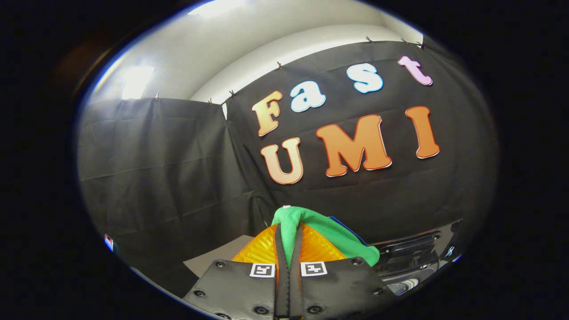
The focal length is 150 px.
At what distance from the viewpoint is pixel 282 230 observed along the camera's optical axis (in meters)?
0.11

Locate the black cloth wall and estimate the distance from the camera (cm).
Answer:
[169, 178], 75.0 cm

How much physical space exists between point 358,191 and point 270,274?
83.3cm

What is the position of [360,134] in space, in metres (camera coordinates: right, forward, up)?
(0.395, 0.716, 0.198)

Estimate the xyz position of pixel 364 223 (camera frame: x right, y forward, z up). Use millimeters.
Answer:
(476, 762, -416)

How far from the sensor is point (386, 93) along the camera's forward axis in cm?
57.9

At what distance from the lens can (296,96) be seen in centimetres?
91.6

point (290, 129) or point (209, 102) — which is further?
point (209, 102)

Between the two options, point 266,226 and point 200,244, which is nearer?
point 200,244

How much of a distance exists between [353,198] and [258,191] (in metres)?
0.78

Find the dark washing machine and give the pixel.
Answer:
(413, 253)

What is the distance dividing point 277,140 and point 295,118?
23.0cm

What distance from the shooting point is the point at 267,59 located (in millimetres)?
1043

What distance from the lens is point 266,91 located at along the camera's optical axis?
41.89 inches

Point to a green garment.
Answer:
(329, 230)

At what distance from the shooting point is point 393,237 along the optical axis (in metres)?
0.64

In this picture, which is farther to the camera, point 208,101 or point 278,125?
point 208,101

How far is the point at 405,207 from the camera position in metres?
0.60

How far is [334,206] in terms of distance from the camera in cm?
86.7

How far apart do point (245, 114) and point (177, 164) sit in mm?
779
